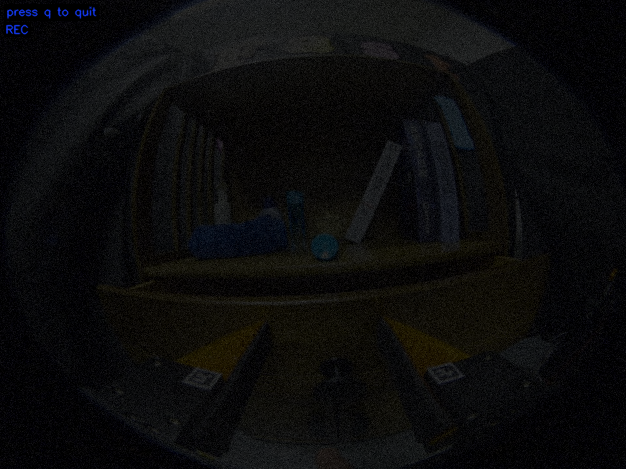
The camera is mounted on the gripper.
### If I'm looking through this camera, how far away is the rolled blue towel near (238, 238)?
That's 0.327 metres.

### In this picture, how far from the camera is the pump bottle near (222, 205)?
I'd estimate 0.480 metres.

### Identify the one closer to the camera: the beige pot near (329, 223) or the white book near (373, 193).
The nearer one is the white book.

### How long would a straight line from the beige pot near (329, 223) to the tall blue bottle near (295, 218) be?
I'd say 0.081 metres.

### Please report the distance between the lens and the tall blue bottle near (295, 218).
Somewhere near 0.498 metres.

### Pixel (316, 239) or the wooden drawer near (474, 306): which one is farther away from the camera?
Pixel (316, 239) is the more distant one.

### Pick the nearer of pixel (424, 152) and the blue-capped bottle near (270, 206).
Looks like pixel (424, 152).

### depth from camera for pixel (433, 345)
I'd say 0.091 metres.

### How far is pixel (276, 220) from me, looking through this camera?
0.378 metres from the camera.

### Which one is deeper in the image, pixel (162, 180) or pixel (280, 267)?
Pixel (162, 180) lies farther out.

